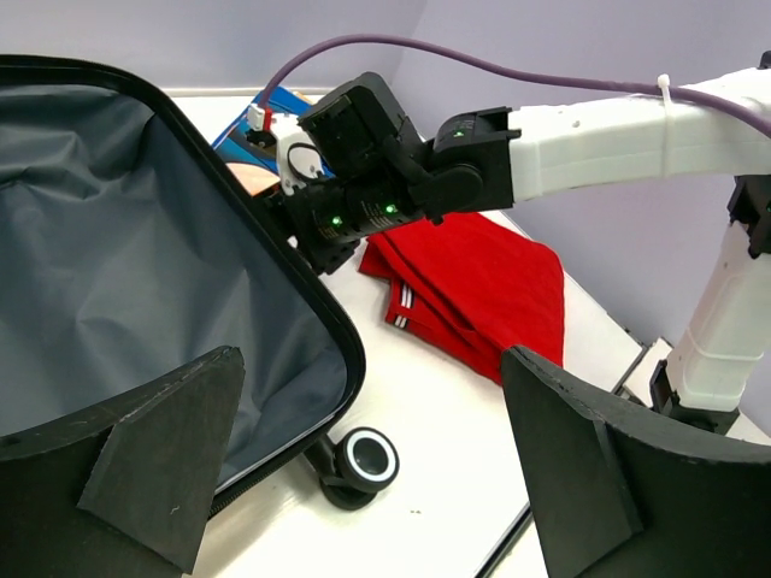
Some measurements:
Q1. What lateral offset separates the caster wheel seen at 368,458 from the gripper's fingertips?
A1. 1.1 centimetres left

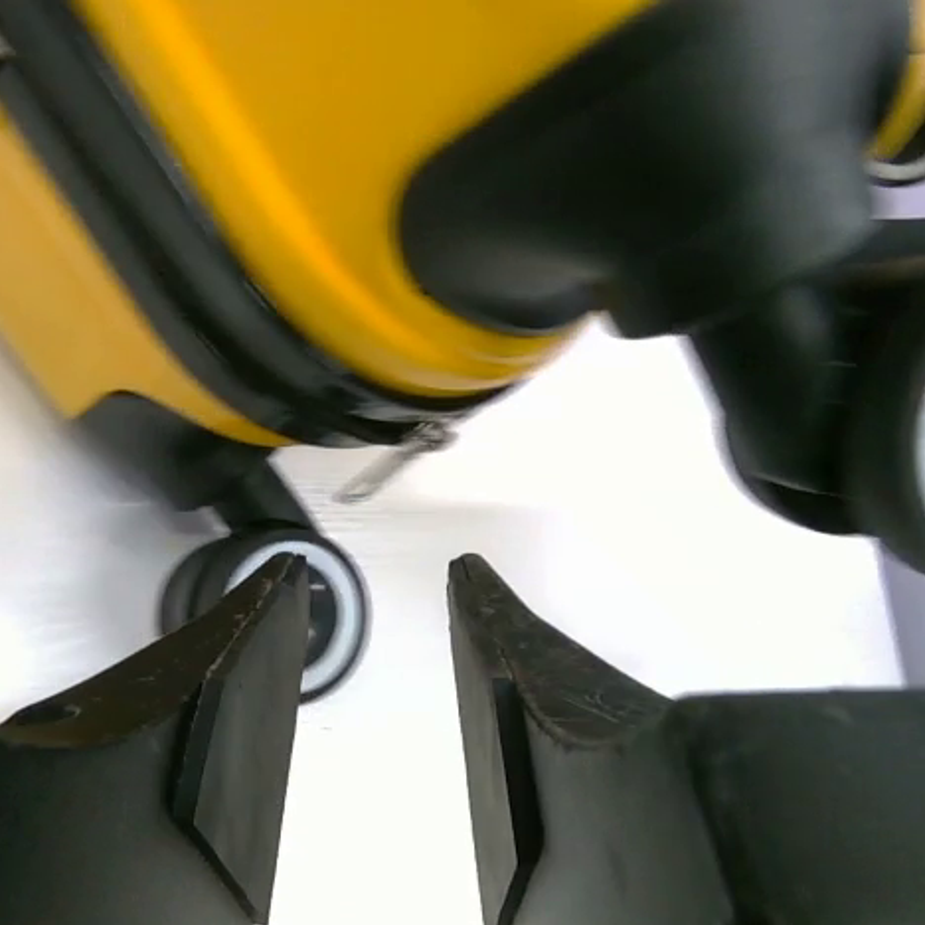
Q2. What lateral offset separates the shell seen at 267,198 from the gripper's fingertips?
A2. 1.7 centimetres left

